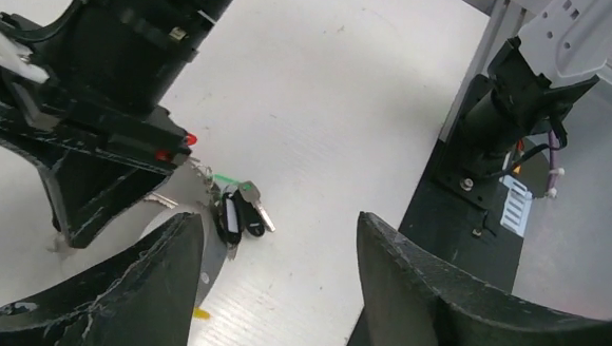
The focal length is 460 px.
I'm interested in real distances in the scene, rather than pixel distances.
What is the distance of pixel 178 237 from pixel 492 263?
42.4 centimetres

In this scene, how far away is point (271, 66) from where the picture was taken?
509mm

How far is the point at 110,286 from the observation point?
8.4 cm

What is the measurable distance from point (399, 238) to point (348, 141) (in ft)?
1.226

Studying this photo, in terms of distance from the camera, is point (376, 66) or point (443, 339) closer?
point (443, 339)

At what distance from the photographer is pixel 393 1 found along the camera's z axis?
24.44 inches

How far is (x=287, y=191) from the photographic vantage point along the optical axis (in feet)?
1.447

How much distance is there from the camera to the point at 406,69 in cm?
56.5

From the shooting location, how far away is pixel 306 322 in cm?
38.7

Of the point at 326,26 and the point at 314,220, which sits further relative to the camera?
the point at 326,26

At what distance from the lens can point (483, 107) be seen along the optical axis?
498 millimetres

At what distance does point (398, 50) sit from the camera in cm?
57.6

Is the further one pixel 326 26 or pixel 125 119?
pixel 326 26

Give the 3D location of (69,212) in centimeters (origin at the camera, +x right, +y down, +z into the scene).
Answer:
(-12.4, 2.1, 23.3)

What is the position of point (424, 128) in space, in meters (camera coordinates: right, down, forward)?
(0.135, -0.051, 0.530)

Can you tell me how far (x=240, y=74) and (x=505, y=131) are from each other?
0.941 ft

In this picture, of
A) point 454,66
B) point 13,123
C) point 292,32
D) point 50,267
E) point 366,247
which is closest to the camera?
point 366,247

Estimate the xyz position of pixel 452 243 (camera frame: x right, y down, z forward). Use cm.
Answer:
(14.6, 7.0, 46.9)

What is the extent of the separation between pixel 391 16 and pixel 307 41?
0.138 meters

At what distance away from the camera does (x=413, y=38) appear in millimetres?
594

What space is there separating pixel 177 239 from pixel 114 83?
4.52 inches

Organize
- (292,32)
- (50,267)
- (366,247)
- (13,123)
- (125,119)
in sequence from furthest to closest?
(292,32) > (50,267) > (125,119) > (13,123) > (366,247)
